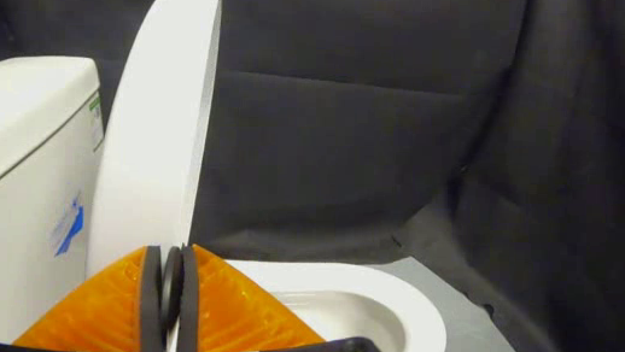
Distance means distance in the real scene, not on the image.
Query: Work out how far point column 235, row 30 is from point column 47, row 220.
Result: Roughly 58.1 cm
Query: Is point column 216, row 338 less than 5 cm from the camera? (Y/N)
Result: N
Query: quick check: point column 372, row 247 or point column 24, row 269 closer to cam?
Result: Point column 24, row 269
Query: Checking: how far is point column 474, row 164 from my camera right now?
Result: Roughly 110.8 cm
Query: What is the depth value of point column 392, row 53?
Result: Roughly 82.8 cm
